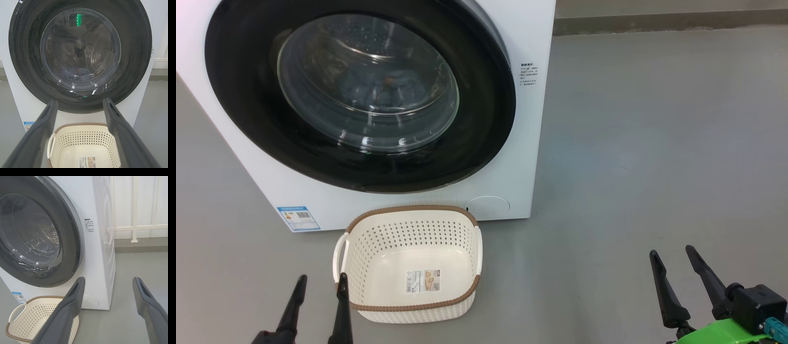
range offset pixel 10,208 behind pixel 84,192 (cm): 14.5
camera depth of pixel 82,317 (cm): 61.5
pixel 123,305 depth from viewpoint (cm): 61.3
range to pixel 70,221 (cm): 37.1
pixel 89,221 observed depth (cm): 39.6
